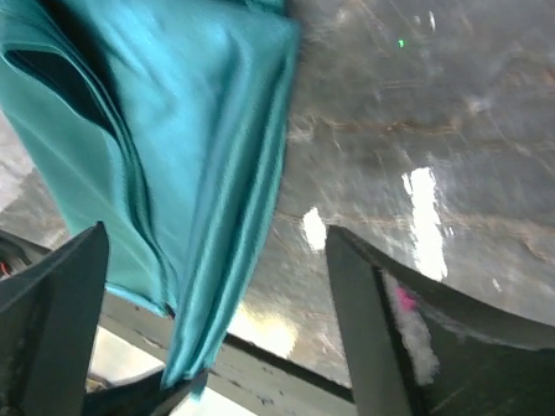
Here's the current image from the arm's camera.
Is the napkin located at 138,83 left or right of the robot hand?
left
camera to the napkin located at 138,83 distance pls
In centimeters, please.
approx. 17.4 cm
